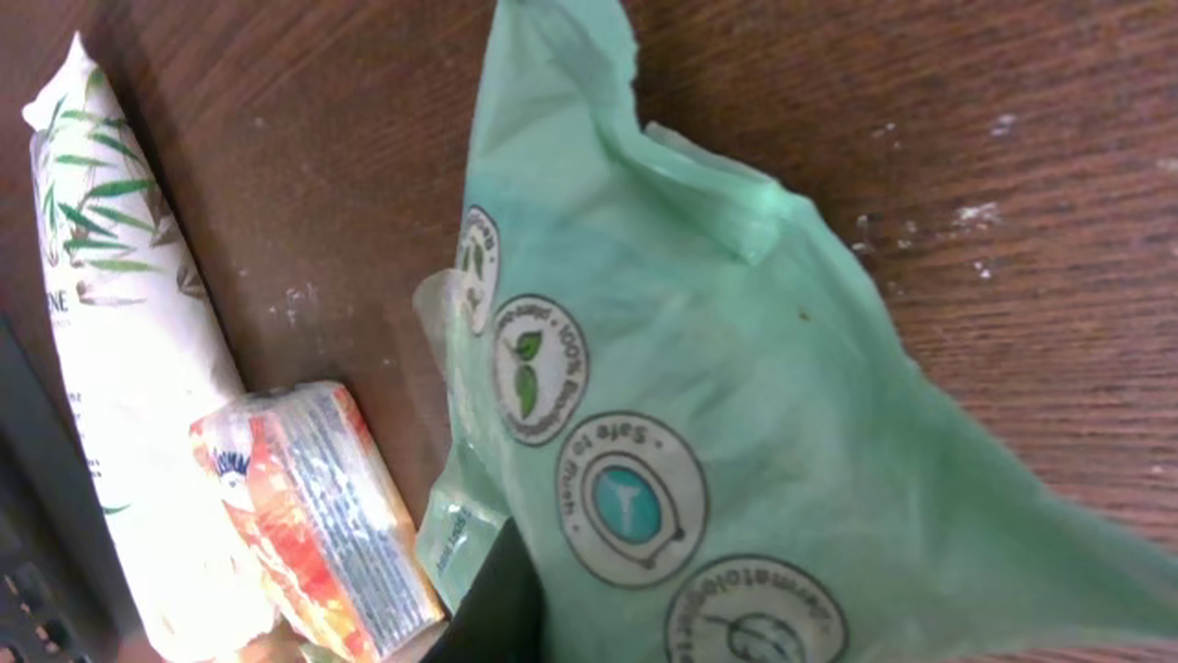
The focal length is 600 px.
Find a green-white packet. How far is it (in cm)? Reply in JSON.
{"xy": [775, 512], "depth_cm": 6.0}
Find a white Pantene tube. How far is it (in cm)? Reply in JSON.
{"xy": [150, 374], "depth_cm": 17.6}
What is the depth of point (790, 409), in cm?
6.1
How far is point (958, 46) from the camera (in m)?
0.064
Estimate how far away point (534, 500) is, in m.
0.070
